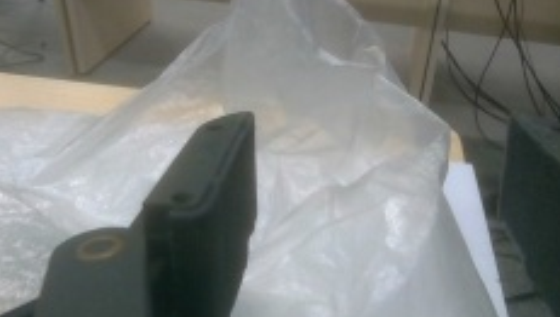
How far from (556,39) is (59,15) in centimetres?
159.9

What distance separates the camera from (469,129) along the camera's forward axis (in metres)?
1.712

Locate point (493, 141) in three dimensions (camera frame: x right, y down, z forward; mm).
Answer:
(698, -55, 1662)

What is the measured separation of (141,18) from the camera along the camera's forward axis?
2.273 metres

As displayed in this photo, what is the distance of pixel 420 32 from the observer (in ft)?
5.389

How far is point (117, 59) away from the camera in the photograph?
6.809 feet

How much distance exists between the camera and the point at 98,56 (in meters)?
2.002

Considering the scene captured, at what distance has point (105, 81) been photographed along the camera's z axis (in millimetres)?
1933

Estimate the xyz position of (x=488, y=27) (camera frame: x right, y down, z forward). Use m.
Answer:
(0.638, -0.400, 1.530)

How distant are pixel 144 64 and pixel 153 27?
13.48 inches

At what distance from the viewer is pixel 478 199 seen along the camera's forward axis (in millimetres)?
398

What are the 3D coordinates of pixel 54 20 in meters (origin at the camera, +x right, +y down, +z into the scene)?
(-0.966, -0.601, 2.336)

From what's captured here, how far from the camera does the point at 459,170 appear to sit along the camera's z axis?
0.427 metres

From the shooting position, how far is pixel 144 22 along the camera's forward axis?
7.606 ft
